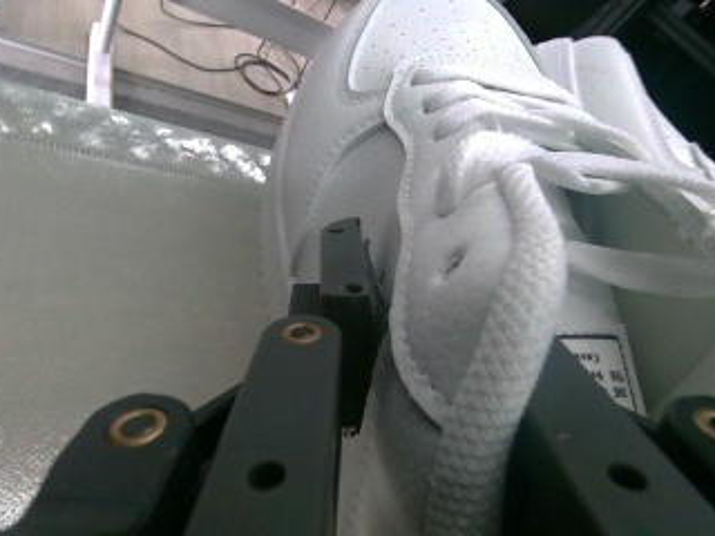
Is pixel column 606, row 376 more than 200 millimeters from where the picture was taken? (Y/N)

N.

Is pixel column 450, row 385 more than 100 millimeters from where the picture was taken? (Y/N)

N.

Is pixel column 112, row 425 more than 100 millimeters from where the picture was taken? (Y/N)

N.

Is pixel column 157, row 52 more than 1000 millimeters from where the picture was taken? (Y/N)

Y.

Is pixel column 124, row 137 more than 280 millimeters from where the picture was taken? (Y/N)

N.

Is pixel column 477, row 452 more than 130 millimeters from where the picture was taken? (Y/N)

N.

